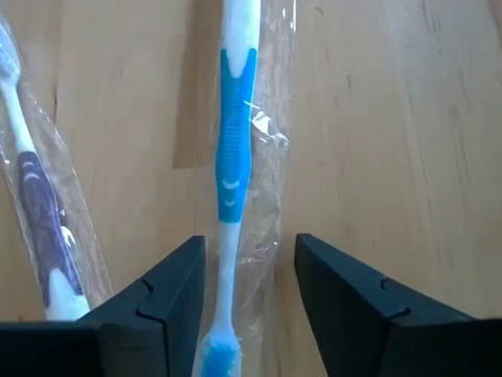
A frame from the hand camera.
Does nudging the wrapped blue toothbrush at (234, 157) on its left side, as the camera sees it, move it farther or closer, relative to the purple toothbrush at (29, 199)?
farther

Which way, right or left in the camera view, would the wrapped blue toothbrush at (234, 157) need to slide to close the horizontal gap with the purple toothbrush at (29, 199)?
left

